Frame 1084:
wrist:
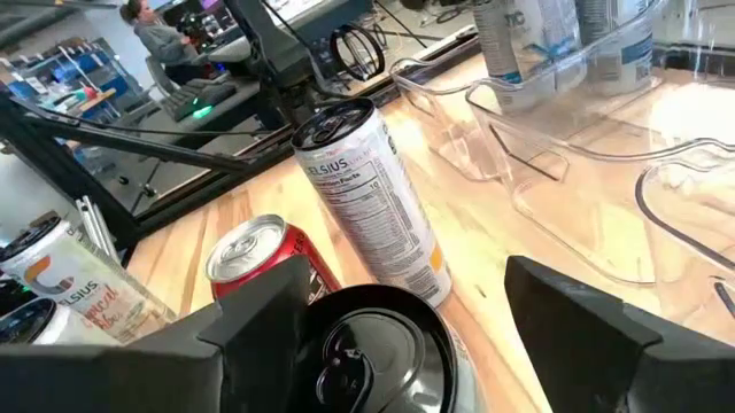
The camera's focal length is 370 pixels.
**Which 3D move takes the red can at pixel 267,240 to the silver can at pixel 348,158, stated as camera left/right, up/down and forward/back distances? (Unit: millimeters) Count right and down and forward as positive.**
48, -46, -12

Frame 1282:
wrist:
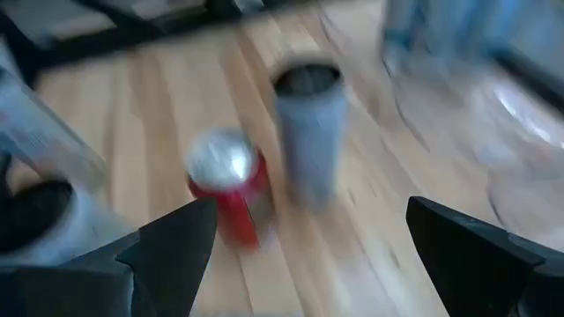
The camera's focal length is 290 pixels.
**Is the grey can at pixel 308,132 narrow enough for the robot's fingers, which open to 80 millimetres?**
yes

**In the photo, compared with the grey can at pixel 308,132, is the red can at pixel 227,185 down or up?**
down

